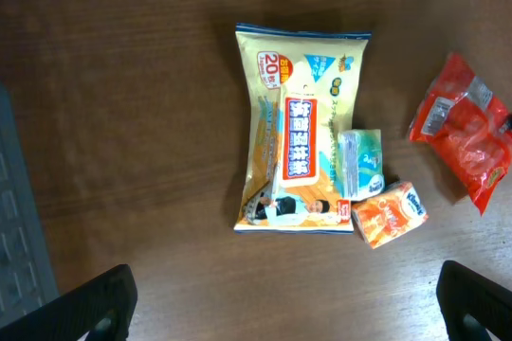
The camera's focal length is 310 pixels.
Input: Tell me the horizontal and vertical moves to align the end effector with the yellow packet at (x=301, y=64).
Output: Right by 0.5 inches, then up by 1.3 inches.
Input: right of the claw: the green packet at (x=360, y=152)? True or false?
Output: True.
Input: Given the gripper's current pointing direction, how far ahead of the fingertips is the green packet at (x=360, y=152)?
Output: 8.8 inches.
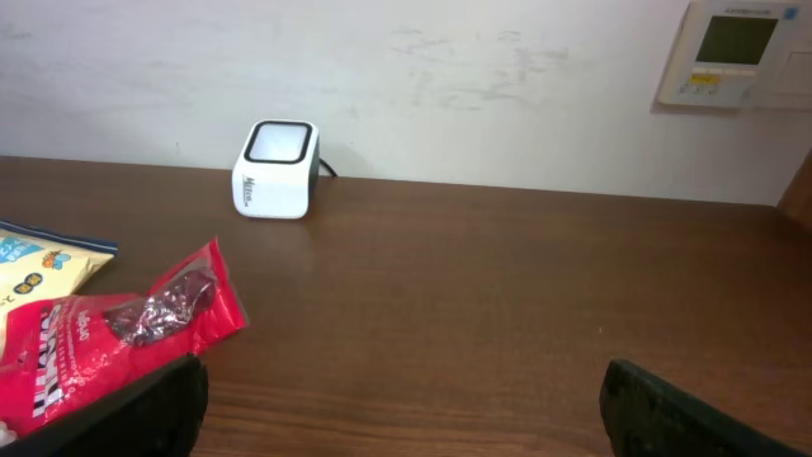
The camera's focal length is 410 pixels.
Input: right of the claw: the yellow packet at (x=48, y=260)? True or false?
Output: False.
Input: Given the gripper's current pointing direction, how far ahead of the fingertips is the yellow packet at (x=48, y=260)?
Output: 8.7 inches.
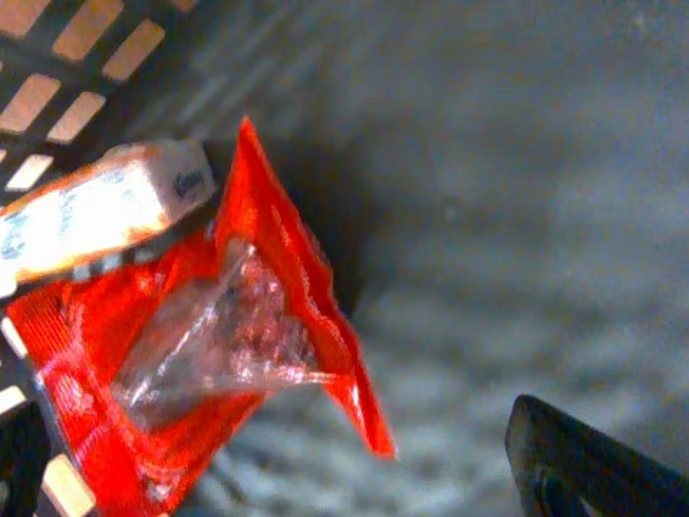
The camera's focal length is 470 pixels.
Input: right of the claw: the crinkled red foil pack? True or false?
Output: False.
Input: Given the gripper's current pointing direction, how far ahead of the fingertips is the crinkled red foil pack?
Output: 3.4 inches.
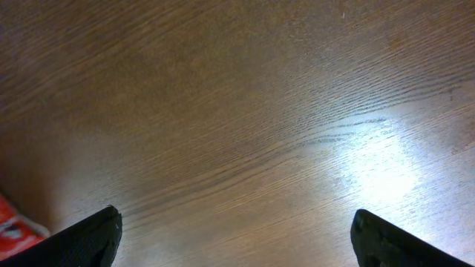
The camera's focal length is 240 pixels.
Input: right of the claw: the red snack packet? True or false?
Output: False.
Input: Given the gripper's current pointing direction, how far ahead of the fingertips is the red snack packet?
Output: 5.0 inches.
